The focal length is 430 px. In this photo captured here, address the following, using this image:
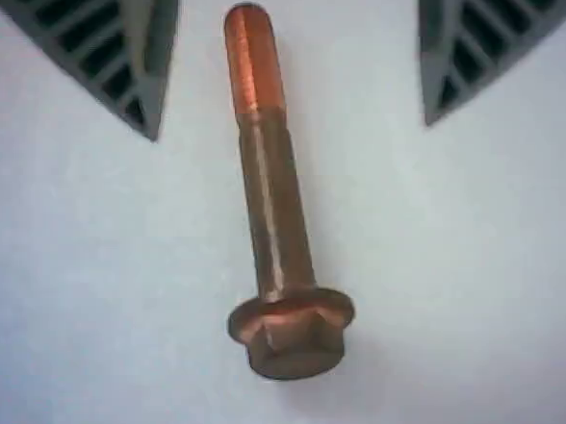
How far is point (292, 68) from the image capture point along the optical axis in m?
0.170

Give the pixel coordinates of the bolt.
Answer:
(271, 215)

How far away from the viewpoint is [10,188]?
0.201 m

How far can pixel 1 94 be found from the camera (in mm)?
182

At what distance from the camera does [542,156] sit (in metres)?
0.180

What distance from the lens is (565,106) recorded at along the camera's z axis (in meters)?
0.171

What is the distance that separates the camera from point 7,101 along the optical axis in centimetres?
18.3

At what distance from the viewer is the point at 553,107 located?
171 mm

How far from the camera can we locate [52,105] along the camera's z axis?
18.3cm
